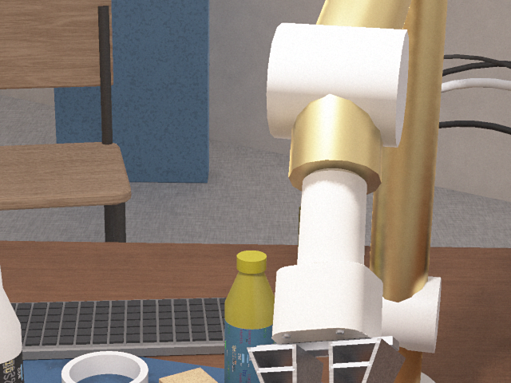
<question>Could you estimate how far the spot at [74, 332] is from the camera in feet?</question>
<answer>The spot at [74, 332] has a depth from the camera of 4.3 feet.</answer>
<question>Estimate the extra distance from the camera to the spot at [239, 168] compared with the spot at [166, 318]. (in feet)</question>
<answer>The difference in camera distance, the spot at [239, 168] minus the spot at [166, 318], is 9.5 feet.</answer>
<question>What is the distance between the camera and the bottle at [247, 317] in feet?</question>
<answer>The bottle at [247, 317] is at a depth of 3.7 feet.</answer>
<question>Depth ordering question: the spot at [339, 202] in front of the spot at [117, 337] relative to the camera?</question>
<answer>yes</answer>
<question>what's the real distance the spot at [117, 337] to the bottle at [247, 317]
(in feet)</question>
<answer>From the spot at [117, 337] to the bottle at [247, 317] it is 0.8 feet.</answer>
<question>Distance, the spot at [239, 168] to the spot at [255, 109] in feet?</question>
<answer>Taking depth into account, the spot at [239, 168] and the spot at [255, 109] are 1.0 feet apart.</answer>
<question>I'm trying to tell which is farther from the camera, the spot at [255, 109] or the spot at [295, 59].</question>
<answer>Comparing how far the spot at [255, 109] and the spot at [295, 59] are from the camera, the farther is the spot at [255, 109].</answer>
